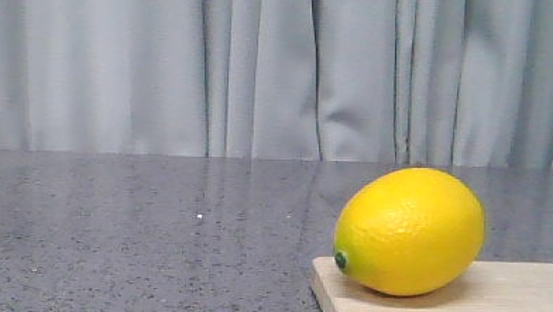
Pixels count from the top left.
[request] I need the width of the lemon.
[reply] Somewhere near 78 millimeters.
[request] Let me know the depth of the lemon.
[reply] About 351 millimeters from the camera.
